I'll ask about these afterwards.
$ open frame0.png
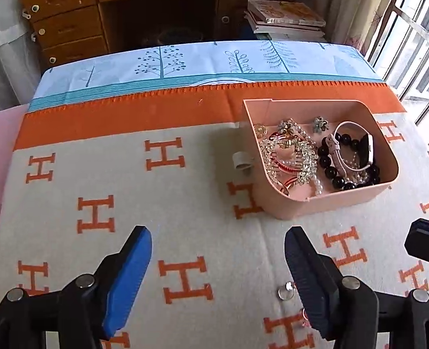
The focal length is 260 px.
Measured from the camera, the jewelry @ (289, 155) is 286 millimeters away.
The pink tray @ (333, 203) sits 250 millimeters from the camera.
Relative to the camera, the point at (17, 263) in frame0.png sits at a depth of 221 millimeters.
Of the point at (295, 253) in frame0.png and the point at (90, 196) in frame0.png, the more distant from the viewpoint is the point at (90, 196) in frame0.png.
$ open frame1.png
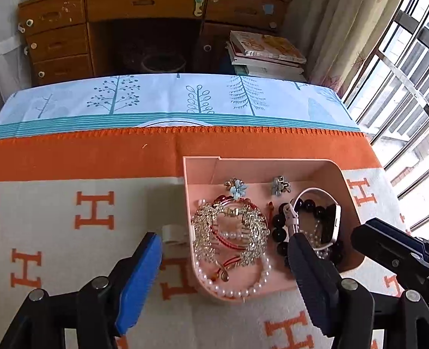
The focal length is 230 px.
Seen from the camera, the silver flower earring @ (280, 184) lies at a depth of 253 millimeters.
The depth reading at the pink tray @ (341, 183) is 240 millimeters.
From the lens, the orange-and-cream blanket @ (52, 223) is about 204 millimeters away.
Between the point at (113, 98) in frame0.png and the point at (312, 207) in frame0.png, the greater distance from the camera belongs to the point at (113, 98) in frame0.png.
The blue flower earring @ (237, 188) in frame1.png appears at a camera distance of 241 millimeters.
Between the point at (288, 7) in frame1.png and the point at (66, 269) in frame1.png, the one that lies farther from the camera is the point at (288, 7) in frame1.png.
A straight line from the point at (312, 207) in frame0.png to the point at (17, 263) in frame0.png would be 338 millimeters long.
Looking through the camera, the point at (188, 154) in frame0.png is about 302 millimeters away.
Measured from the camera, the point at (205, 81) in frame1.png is 374 millimeters away.
